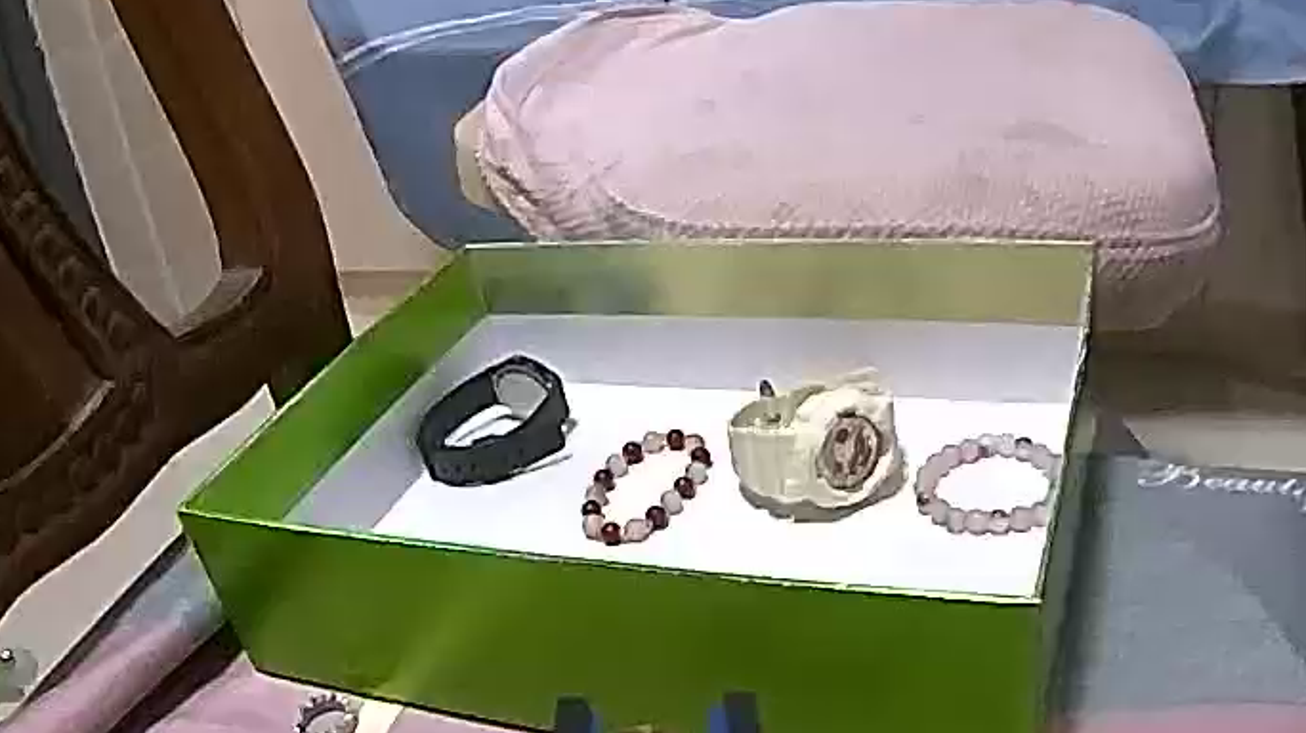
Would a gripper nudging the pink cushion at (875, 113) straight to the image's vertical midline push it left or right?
left
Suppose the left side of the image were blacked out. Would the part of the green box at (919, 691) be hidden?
no
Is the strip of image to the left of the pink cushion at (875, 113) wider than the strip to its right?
yes
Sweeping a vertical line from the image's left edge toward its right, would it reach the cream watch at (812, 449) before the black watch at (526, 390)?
no
